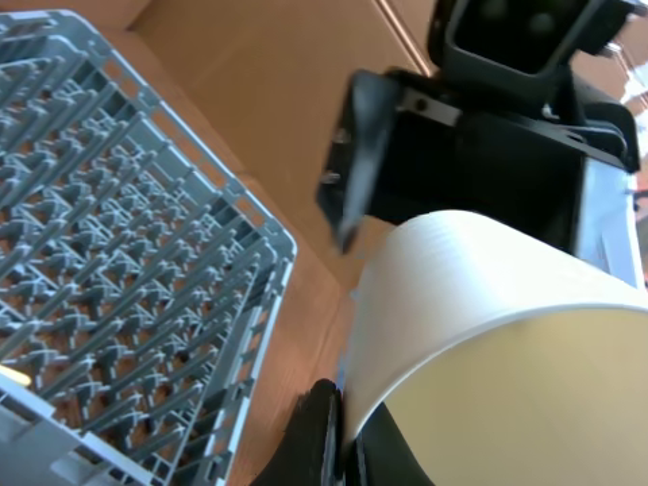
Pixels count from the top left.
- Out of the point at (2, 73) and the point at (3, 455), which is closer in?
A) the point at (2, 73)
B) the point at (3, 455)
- B
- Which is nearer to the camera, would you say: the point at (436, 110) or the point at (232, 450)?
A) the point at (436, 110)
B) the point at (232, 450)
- A
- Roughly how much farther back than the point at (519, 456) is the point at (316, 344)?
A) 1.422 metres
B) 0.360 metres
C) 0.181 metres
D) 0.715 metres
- D
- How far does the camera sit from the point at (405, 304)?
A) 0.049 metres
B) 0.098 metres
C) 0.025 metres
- B
